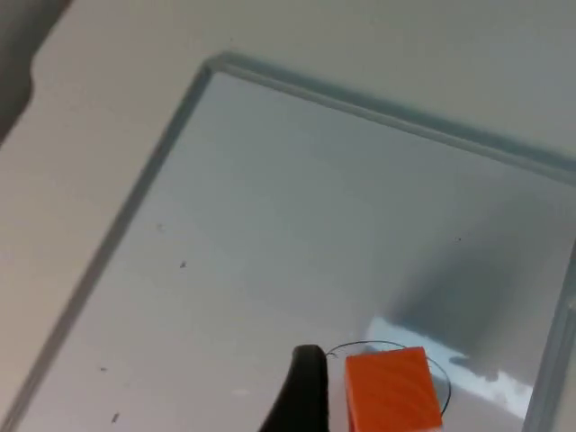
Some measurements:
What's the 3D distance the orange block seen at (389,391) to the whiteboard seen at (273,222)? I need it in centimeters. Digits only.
20.2
